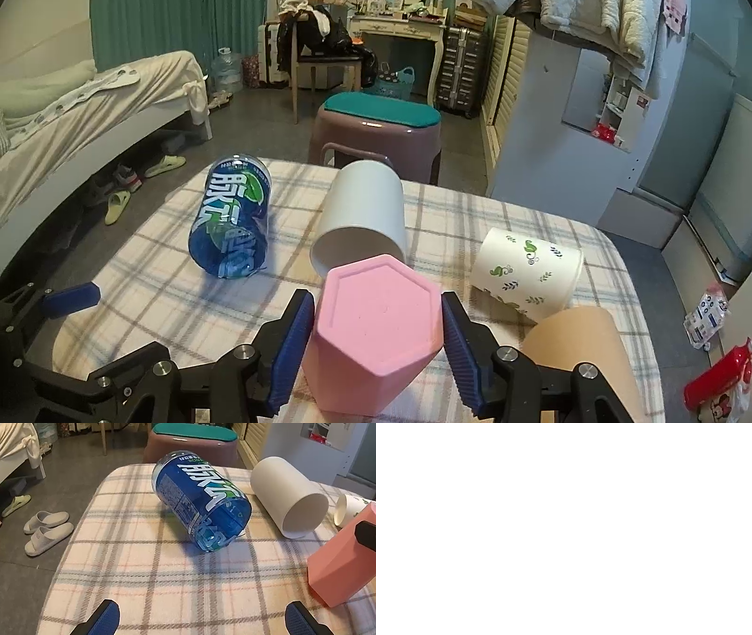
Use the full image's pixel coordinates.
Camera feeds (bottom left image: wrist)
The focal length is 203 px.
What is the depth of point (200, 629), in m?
0.15
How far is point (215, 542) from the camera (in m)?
0.22
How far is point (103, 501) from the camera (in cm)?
24.5
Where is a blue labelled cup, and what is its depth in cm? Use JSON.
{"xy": [200, 500], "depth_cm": 16.7}
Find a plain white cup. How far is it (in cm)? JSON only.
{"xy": [288, 497], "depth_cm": 20.2}
